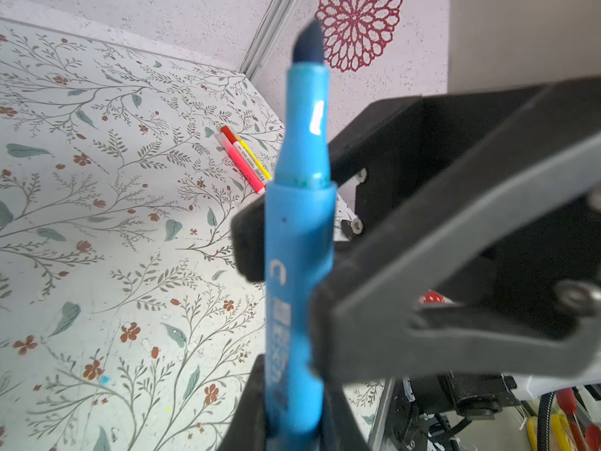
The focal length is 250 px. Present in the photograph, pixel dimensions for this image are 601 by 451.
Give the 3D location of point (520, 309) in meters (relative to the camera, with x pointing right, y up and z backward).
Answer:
(0.056, -0.020, -0.067)

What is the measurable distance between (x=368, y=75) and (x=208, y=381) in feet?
2.142

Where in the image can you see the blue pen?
[298,254]

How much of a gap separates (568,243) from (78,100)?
47.9 cm

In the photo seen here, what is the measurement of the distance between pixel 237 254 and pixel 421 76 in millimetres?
649

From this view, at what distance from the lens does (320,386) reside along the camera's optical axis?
0.209ft

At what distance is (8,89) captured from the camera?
0.917 ft

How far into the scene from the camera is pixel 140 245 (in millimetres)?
282

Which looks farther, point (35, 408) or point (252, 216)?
point (35, 408)

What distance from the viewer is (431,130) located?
0.091m

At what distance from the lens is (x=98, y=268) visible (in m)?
0.245

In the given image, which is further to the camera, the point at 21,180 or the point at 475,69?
the point at 21,180

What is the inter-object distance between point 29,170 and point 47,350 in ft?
0.576

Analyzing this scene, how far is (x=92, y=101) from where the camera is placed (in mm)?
343

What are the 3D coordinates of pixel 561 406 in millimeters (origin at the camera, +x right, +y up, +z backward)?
(623, -402, -623)

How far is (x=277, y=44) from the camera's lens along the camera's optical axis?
2.285 ft

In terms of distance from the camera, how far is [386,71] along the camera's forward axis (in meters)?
0.588

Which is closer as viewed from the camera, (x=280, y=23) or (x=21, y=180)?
(x=21, y=180)
